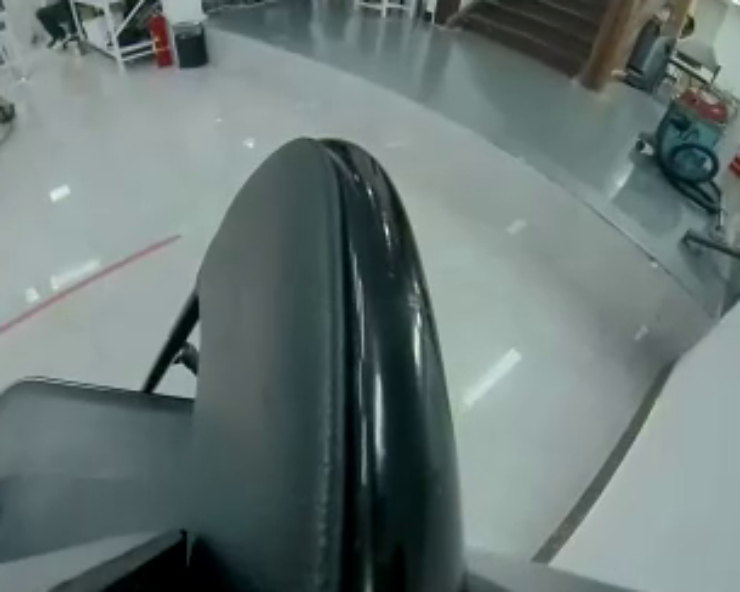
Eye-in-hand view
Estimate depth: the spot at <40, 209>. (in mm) Its depth is about 1241 mm.
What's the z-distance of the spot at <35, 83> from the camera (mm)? I'd say 2424 mm.
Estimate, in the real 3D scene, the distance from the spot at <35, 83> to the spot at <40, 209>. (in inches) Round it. Best guess: 104 in.
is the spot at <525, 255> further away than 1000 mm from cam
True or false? True.
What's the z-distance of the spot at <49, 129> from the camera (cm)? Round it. Looks like 176 cm.
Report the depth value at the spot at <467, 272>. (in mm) Looks like 1307 mm.
